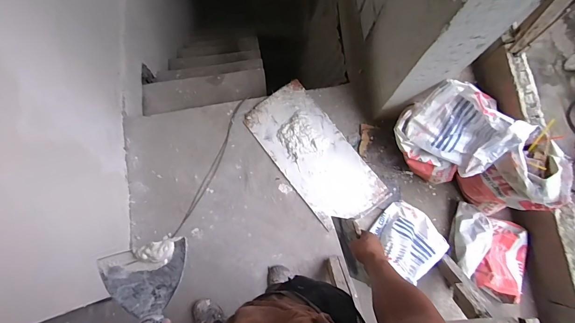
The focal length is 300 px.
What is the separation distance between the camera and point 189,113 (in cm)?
154.8

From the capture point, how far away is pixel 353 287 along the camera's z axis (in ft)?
3.91

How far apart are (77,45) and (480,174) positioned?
1786mm

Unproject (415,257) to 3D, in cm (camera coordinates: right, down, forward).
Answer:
(57.0, 42.6, 135.5)

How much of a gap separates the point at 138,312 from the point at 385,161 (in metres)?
1.34

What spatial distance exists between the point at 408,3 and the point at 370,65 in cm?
49.6

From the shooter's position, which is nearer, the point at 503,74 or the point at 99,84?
the point at 99,84

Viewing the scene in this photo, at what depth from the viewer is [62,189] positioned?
1.00m

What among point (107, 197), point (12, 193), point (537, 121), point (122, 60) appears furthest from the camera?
point (122, 60)

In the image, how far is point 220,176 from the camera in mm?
1516

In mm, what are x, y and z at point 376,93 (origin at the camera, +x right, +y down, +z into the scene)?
(446, -339, 1521)

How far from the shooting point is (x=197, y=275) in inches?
54.67

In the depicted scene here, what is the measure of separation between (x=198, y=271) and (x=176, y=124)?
0.72 m

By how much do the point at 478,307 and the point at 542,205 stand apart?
47.7cm

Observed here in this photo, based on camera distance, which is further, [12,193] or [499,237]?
[499,237]

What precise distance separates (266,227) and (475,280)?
0.96 m

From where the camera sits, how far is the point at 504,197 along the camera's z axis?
1.31 meters

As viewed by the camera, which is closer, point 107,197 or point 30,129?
point 30,129

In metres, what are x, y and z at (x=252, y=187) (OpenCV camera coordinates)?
(-0.172, 0.128, 1.511)

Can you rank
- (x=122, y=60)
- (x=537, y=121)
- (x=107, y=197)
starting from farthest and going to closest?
(x=122, y=60) → (x=537, y=121) → (x=107, y=197)

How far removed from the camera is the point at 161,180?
4.878 feet

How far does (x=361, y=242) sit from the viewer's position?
764 mm

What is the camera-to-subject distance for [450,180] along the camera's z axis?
1504 millimetres
